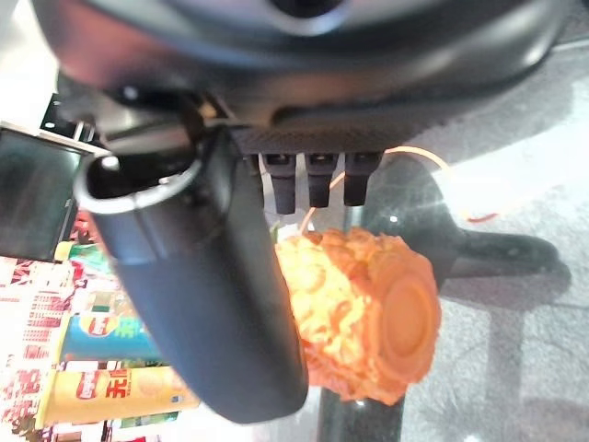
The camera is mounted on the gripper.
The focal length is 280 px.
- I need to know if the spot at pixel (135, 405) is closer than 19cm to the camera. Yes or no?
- No
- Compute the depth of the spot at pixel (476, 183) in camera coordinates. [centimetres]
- 17.3cm
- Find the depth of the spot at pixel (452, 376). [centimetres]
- 16.0cm
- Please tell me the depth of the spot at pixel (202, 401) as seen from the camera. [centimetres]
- 6.5cm
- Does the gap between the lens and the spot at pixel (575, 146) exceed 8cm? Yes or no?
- Yes
